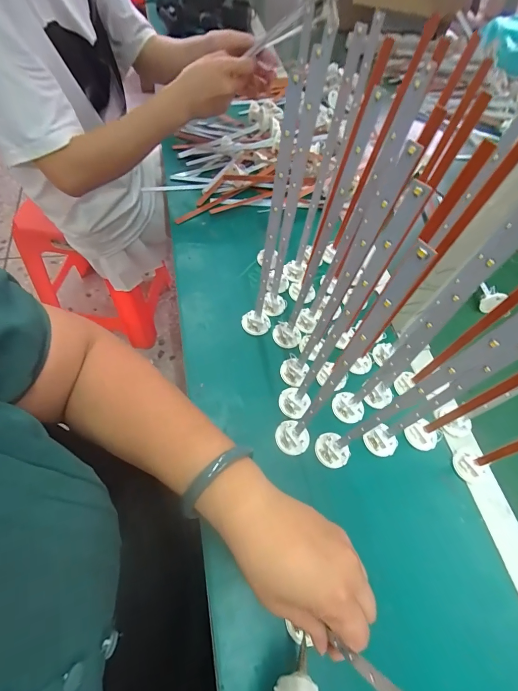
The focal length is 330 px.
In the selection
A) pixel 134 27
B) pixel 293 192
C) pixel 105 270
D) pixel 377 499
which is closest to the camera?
pixel 293 192

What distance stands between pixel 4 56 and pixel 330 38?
38.2 centimetres

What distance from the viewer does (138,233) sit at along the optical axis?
80.3 cm

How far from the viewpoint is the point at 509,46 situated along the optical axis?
1592 mm

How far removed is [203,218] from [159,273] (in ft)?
2.685

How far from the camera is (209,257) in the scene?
517mm

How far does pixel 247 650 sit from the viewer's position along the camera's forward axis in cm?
28.8

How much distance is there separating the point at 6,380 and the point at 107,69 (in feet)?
2.064

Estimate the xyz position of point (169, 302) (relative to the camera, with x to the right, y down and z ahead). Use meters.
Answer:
(-0.368, -0.175, 1.354)

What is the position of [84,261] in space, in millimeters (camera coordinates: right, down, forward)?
(-673, -322, 1273)

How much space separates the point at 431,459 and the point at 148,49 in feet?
2.624

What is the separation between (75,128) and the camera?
47.5cm

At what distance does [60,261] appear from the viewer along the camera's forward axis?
133.4 cm

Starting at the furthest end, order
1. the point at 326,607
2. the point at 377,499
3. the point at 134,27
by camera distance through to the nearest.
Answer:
1. the point at 134,27
2. the point at 377,499
3. the point at 326,607

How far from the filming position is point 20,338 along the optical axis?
21.0 centimetres

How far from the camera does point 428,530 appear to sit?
0.352m

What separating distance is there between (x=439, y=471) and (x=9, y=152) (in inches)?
27.74

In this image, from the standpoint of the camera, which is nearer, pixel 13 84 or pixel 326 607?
pixel 326 607

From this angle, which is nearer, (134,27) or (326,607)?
(326,607)

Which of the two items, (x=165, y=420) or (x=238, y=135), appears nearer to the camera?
(x=165, y=420)

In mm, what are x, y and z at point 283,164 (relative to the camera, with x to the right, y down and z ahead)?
(19, -140, 255)

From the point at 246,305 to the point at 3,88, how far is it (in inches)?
15.74

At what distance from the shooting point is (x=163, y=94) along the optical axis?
1.542 ft
